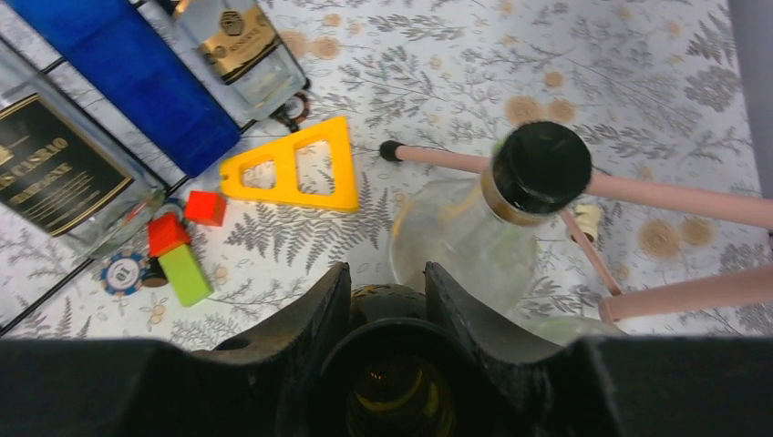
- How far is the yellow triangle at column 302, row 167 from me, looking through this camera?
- 387mm.
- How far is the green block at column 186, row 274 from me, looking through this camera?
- 342mm.
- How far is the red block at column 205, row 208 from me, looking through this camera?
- 347mm.
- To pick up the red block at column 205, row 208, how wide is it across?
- 33mm.
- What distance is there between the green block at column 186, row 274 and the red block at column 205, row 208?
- 60mm.
